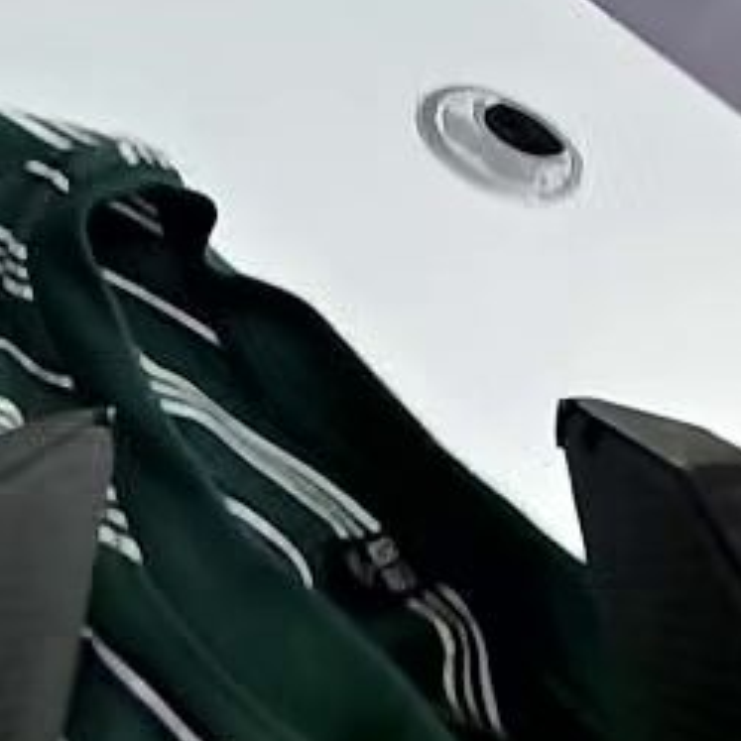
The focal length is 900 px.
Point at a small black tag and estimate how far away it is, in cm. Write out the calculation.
Position in the image: (367, 566)
Edge pixels: (330, 578), (410, 565)
Span in the image = √((410 - 330)² + (578 - 565)²) = 81 px
True span ≈ 1.6 cm
Distance from the camera = focal length · true span / span in the image = 900 · 1.6 / 81 = 17.8 cm
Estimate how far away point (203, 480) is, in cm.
16.6
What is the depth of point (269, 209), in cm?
24.2
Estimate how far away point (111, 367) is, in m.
0.173
